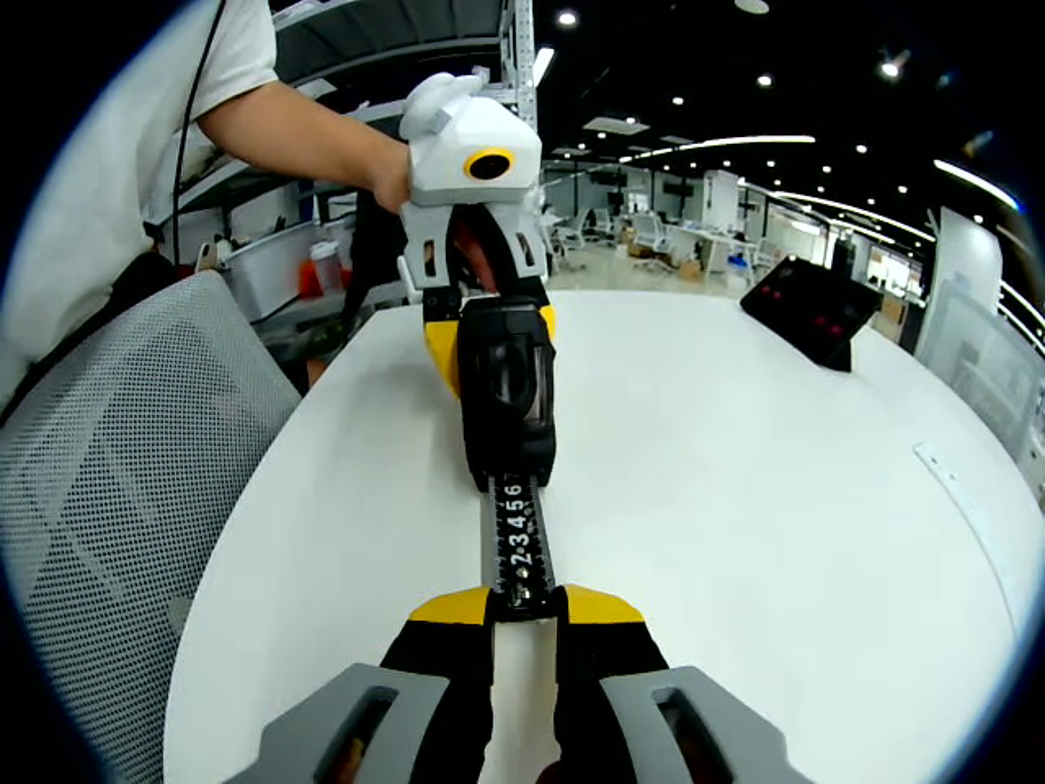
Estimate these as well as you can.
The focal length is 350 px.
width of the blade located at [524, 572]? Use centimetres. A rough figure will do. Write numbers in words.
Two centimetres
